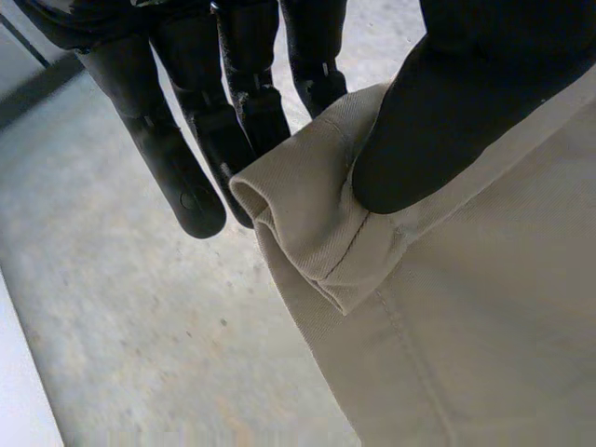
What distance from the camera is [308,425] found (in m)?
0.485

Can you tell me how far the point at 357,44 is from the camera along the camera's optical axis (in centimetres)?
87.0

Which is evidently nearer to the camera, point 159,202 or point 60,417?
point 60,417

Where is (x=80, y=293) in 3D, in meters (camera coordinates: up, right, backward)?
(-0.130, -0.423, -0.703)

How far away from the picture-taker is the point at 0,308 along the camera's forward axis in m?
0.694

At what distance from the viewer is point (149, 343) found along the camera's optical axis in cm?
61.2

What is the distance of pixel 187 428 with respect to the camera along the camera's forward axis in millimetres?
525

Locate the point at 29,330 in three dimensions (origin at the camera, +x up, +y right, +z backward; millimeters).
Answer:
(-196, -511, -686)

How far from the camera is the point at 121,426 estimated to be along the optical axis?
0.554 meters

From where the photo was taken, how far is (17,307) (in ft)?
2.366

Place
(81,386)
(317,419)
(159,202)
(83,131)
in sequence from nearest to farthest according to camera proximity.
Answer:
(317,419)
(81,386)
(159,202)
(83,131)

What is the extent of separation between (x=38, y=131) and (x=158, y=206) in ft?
1.887

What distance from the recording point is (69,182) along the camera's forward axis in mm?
883

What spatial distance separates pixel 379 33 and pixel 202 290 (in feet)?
2.354

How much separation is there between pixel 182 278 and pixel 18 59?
0.852 metres

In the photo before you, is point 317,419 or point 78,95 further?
point 78,95

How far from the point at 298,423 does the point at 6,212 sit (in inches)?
34.18
